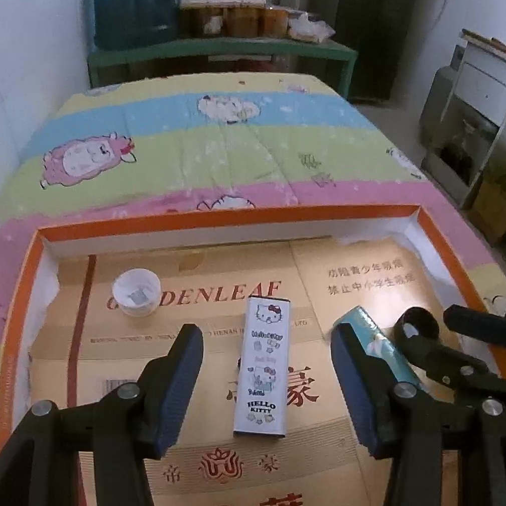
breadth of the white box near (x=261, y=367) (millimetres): 24
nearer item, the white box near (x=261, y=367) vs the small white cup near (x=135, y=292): white box
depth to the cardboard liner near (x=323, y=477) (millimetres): 125
